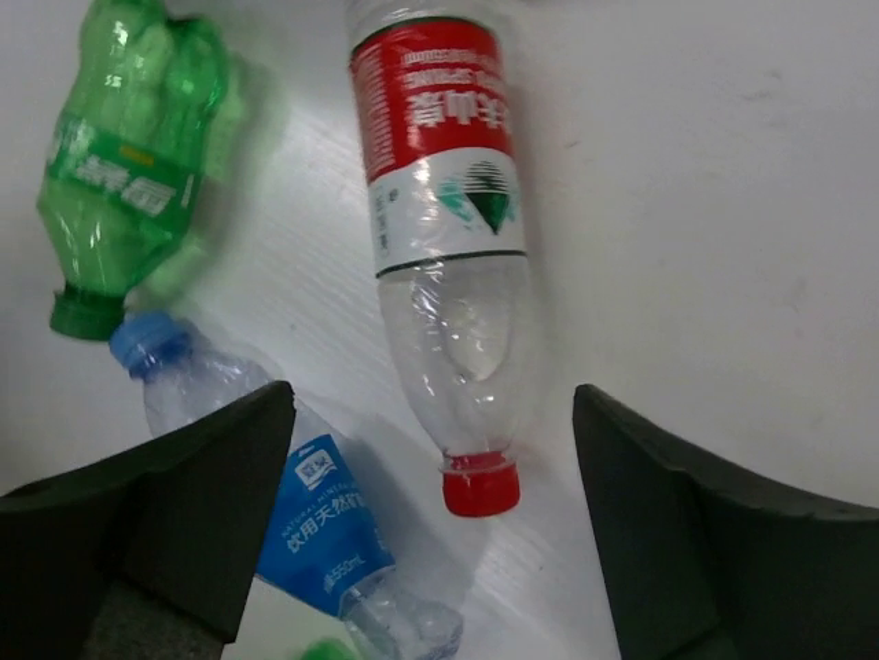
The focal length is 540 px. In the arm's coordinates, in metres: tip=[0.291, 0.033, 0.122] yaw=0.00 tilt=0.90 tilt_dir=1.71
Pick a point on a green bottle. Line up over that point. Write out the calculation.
Green bottle: at (131, 151)
Where the gripper would land: (466, 377)
Gap right in the picture: about -0.147 m
Gap up in the picture: about 0.097 m
Picture right, in the arm's axes = (cos(yaw), sin(yaw)) = (cos(0.00), sin(0.00)) = (1.000, 0.000)
Picture up, in the arm's axes = (-sin(yaw), cos(yaw)) = (0.000, 1.000)
Move = gap right * picture right + gap up * picture up = -0.147 * (1.000, 0.000) + 0.097 * (0.000, 1.000) = (-0.147, 0.097) m
Goal = tip + move = (0.291, 0.033) + (-0.147, 0.097) = (0.144, 0.130) m
Distance to move = sqrt((-0.147)^2 + 0.097^2) = 0.176 m
Lined up already (within 0.02 m)? 0.176 >= 0.02, so no
